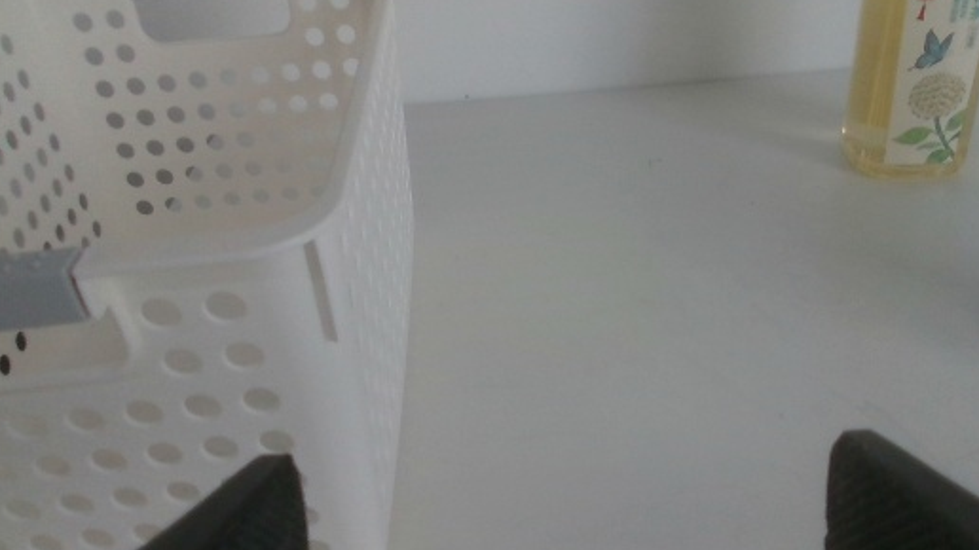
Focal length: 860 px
1. With col = 1 - int(2 * x / width), which index would the white holey basket seen at (177, 192) get, column 1 or column 0?
column 1
2. Because of the white holey basket seen at (177, 192), which side of the frame is the safe lane, right or left?
right
